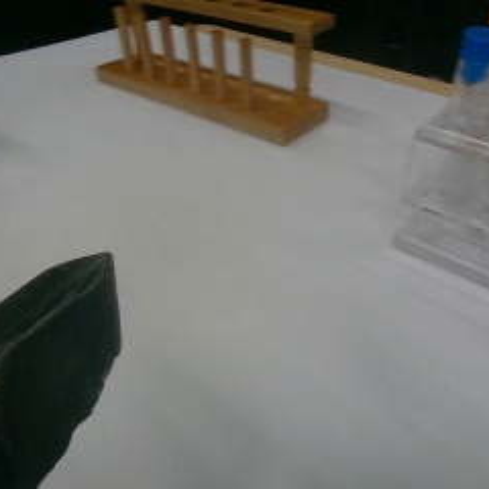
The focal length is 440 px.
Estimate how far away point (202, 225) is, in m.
0.273
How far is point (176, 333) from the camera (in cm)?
20.7
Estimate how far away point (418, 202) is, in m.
0.239
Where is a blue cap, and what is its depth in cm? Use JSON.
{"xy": [481, 43], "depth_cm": 18.3}
